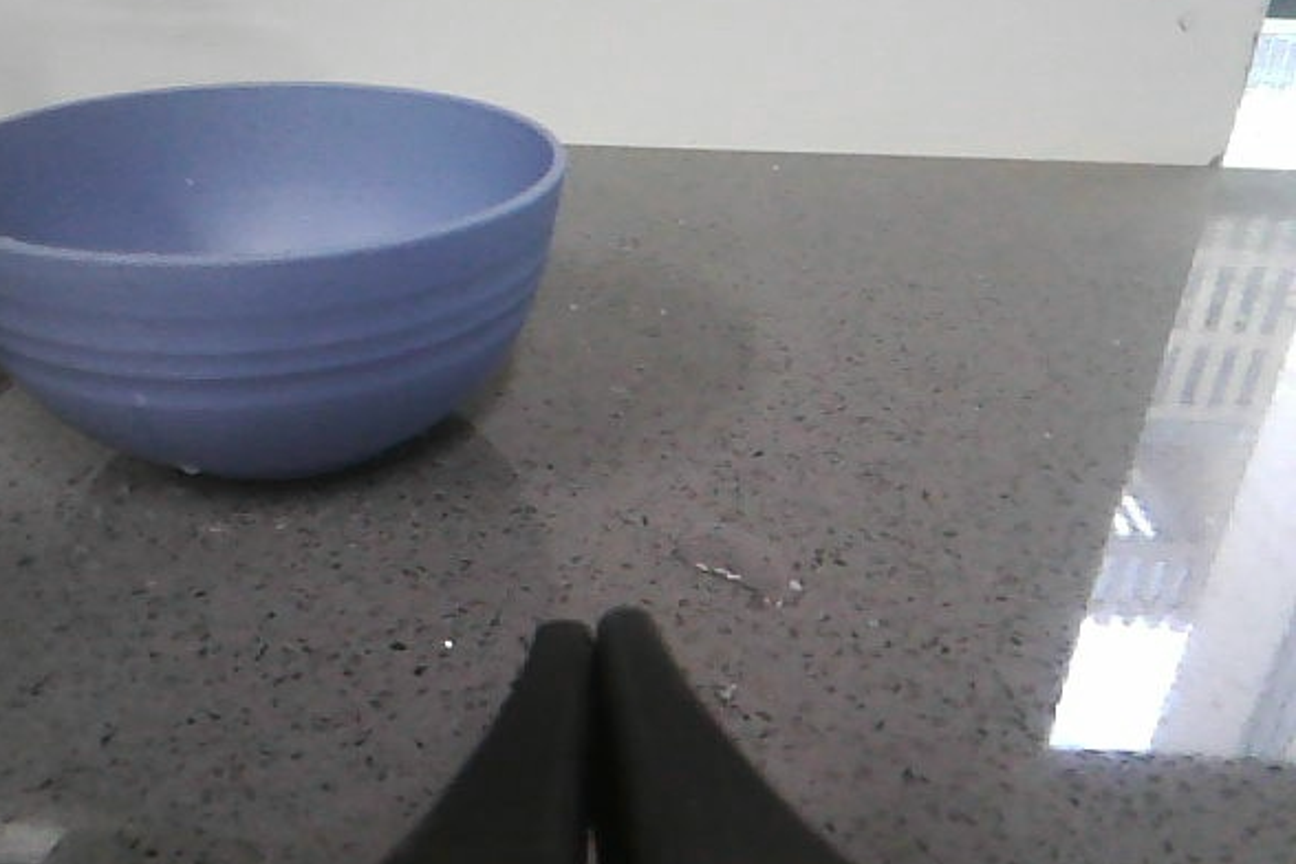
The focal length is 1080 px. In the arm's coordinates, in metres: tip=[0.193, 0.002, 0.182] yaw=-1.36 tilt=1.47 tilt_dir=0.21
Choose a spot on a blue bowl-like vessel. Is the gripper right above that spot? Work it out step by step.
Blue bowl-like vessel: at (245, 281)
Going straight down, the gripper lands: below the image
Error right in the image ≈ -0.064 m
Error up in the image ≈ 0.099 m
Image right, in the arm's axes = (cos(yaw), sin(yaw)) = (cos(-1.36), sin(-1.36)) = (0.209, -0.978)
Image up, in the arm's axes = (-sin(yaw), cos(yaw)) = (0.978, 0.209)
Move = error right × image right + error up × image up = -0.064 × (0.209, -0.978) + 0.099 × (0.978, 0.209) = (0.083, 0.083) m
Goal = tip + move = (0.193, 0.002) + (0.083, 0.083) = (0.276, 0.085) m
Length of the move = √(0.083² + 0.083²) = 0.117 m
Lined up (within 0.02 m)? 0.117 ≥ 0.02, so no
